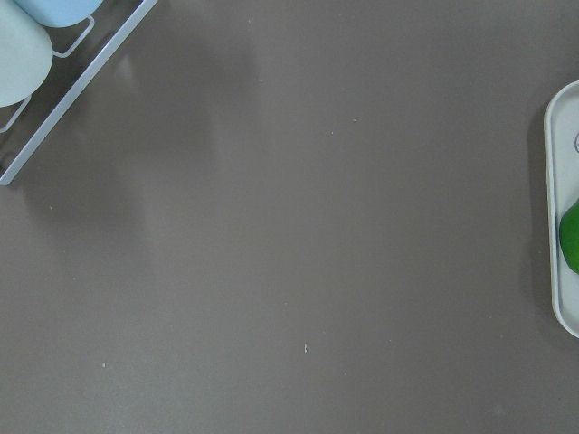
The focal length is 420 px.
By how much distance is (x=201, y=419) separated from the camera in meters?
0.39

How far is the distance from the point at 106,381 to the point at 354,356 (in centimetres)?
22.9

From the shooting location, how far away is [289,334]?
1.243 feet

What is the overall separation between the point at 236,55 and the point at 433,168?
0.653ft

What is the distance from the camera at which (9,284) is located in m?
0.39

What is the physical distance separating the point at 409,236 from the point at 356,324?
9.1 centimetres

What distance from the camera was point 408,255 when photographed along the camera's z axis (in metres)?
0.37

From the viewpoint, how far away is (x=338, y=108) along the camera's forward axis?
368 mm

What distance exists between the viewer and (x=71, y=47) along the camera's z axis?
372 mm

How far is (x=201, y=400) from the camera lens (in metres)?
0.39

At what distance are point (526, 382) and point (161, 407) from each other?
33.0 cm

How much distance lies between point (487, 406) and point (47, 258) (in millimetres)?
419

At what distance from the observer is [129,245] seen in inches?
15.05

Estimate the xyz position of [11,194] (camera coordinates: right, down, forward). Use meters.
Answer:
(-0.256, -0.023, 0.386)

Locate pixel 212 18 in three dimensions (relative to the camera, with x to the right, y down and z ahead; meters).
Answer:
(-0.068, -0.177, 0.370)

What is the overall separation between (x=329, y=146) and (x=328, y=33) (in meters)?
0.10

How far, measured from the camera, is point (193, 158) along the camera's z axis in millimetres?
376

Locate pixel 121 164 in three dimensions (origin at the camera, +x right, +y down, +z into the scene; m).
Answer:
(-0.152, -0.050, 0.379)
